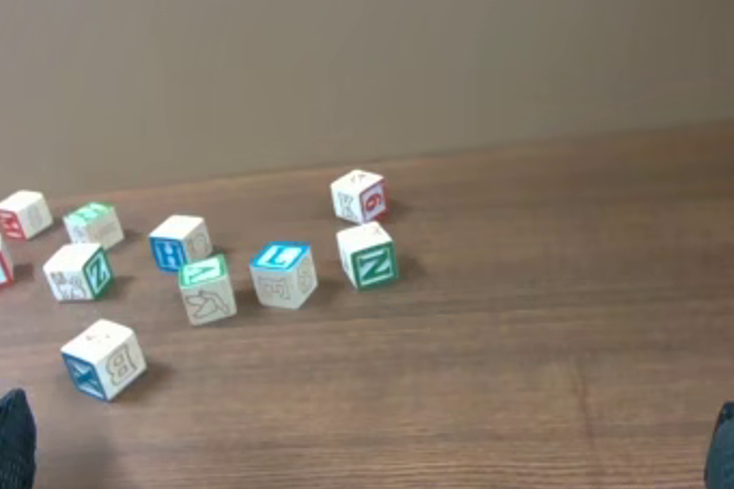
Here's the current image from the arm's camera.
Input: From fingertips to the tree cube @ (367, 244), what's the distance, in millimeters?
Output: 356 mm away.
Input: What forward distance along the gripper's pointing direction separates the fingertips from the green-lettered cube @ (203, 276), in millimeters?
Output: 305 mm ahead.
Input: gripper has to go right for the green-lettered cube @ (203, 276)?
Output: no
